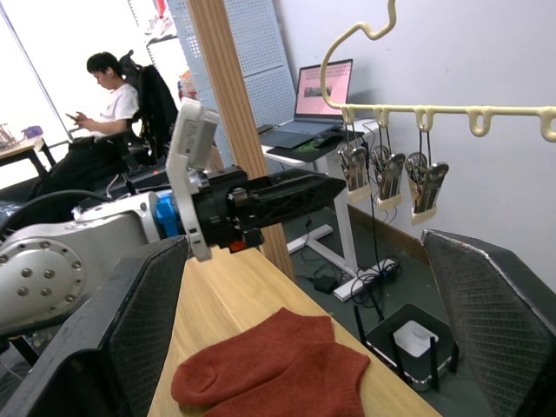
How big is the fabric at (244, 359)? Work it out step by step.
Real span ≈ 19.1 cm
Edge pixels: (174, 397), (328, 316)
Apparent span = √((328 - 174)² + (397 - 316)²) = 174 px
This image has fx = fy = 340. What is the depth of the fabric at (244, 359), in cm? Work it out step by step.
Distance from the camera = focal length · real span / apparent span = 340 · 19.1 / 174 = 37.3 cm
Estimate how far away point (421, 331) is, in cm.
105.5
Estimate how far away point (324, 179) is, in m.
0.245
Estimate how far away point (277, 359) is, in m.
0.373
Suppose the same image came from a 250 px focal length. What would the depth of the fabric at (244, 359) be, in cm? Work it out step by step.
Distance from the camera = focal length · real span / apparent span = 250 · 19.1 / 174 = 27.4 cm
